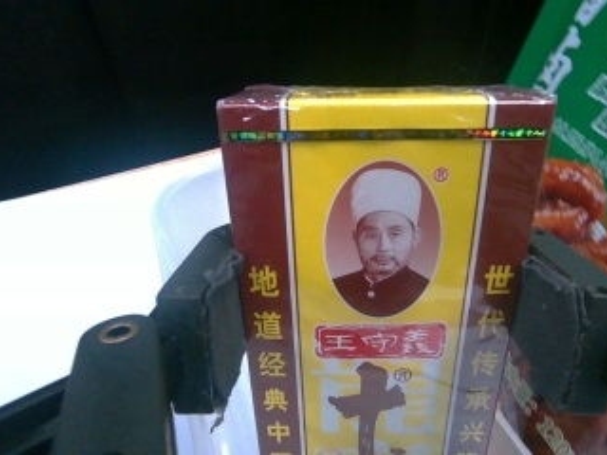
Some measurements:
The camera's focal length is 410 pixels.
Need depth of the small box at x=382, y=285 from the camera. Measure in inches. 3.3 in.
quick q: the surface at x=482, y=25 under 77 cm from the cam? No.
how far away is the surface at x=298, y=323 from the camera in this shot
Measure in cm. 8.9 cm.
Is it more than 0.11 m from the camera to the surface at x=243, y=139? No.
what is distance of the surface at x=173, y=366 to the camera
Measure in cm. 7.3 cm.
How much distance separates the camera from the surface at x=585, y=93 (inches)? 4.9 in.
